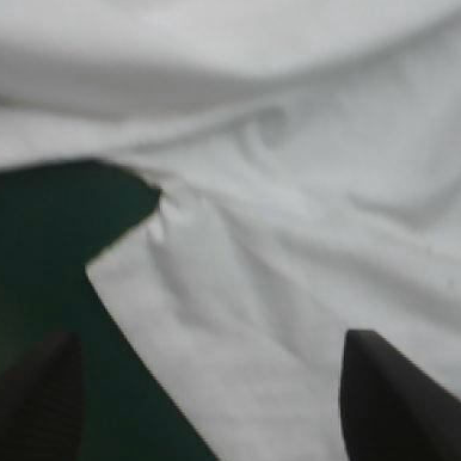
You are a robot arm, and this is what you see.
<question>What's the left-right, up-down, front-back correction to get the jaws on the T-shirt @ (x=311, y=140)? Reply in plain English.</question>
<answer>The move that takes the tool tip to the T-shirt @ (x=311, y=140), in its own frame, is 4.9 centimetres right, 0.6 centimetres up and 17.8 centimetres forward.</answer>
